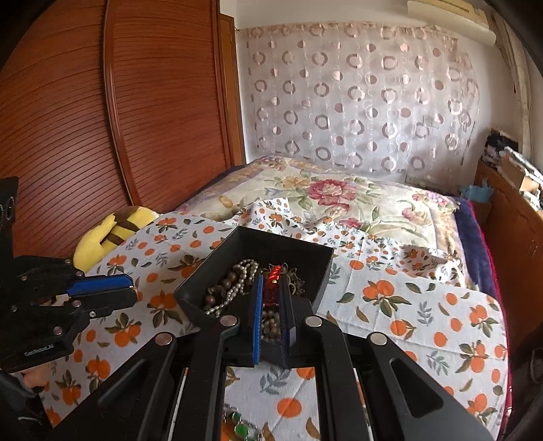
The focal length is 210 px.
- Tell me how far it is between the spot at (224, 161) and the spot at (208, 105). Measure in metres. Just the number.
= 0.400
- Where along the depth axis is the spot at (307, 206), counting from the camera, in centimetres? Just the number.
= 96.6
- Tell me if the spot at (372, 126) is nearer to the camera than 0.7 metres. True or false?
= False.
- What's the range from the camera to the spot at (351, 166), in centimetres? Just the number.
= 188.9
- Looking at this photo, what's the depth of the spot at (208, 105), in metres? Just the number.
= 1.042
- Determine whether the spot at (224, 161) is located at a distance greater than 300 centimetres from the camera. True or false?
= False.
